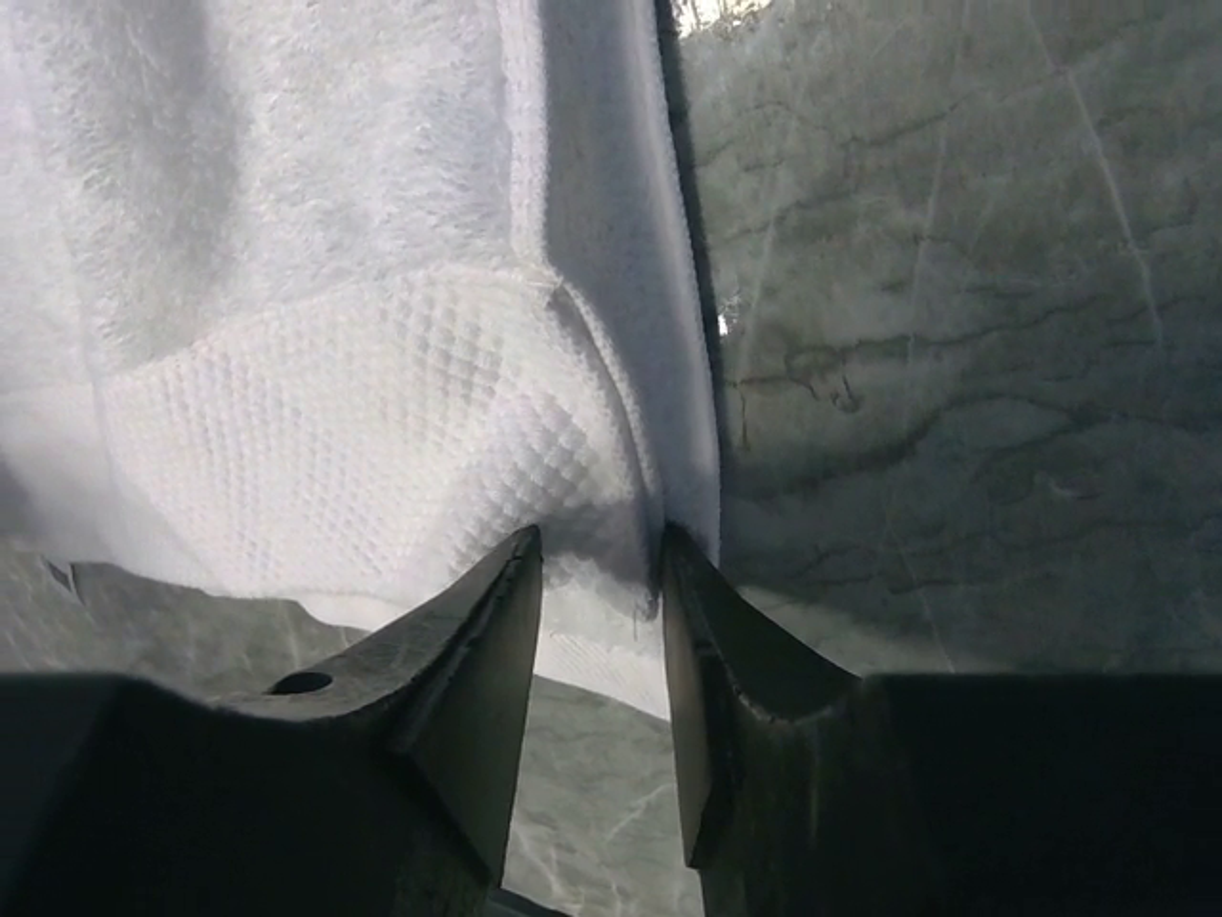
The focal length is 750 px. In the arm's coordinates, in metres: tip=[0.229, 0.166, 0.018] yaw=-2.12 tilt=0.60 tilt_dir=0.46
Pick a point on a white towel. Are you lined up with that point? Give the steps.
White towel: pixel (350, 316)
Spot straight below the gripper: (599, 548)
Gap right in the picture ≈ -0.052 m
Gap up in the picture ≈ 0.040 m
Picture right, in the arm's axes = (cos(yaw), sin(yaw)) = (cos(-2.12), sin(-2.12)) = (-0.522, -0.853)
Picture up, in the arm's axes = (-sin(yaw), cos(yaw)) = (0.853, -0.522)
Move = gap right × picture right + gap up × picture up = -0.052 × (-0.522, -0.853) + 0.040 × (0.853, -0.522) = (0.061, 0.023) m
New position = tip + move = (0.229, 0.166) + (0.061, 0.023) = (0.290, 0.189) m
Distance to move = √(0.061² + 0.023²) = 0.065 m
Lined up (within 0.02 m)? 0.065 ≥ 0.02, so no
